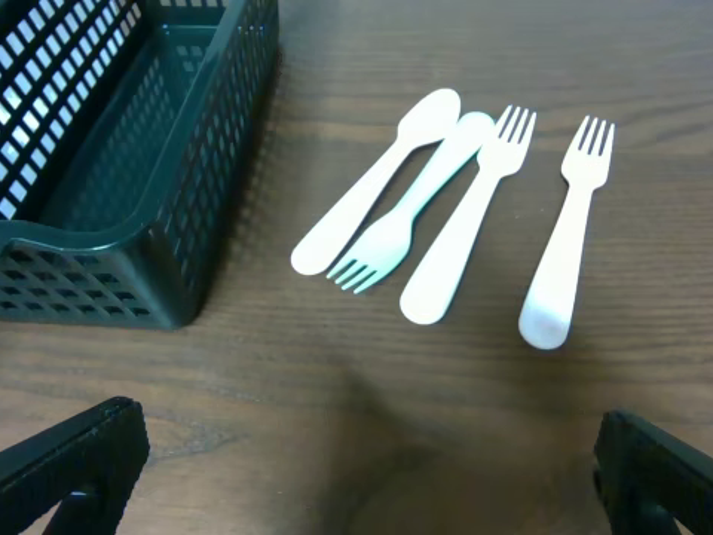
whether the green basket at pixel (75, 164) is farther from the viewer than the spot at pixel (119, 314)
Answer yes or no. yes
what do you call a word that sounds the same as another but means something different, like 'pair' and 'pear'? it's called a homophone.
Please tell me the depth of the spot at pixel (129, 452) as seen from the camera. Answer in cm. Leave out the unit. 9.4
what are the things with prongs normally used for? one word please eating
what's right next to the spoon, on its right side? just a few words a pale, mint-coloured fork
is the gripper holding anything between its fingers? no, there's nothing between the gripper's fingers.
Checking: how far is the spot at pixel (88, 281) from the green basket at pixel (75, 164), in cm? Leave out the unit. 15.1
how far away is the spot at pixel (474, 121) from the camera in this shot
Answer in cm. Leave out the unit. 30.4
